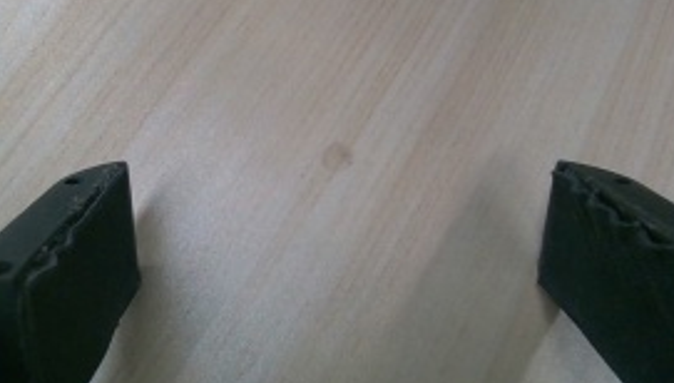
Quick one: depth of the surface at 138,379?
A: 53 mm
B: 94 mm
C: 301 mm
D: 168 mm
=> B
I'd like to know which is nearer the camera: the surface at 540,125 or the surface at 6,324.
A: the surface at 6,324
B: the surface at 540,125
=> A
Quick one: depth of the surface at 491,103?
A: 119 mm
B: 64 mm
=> A
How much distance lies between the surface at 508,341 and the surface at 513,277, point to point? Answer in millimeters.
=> 12 mm.
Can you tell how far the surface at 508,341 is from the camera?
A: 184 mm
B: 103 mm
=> B
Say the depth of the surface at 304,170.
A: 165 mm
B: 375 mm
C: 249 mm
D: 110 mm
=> D
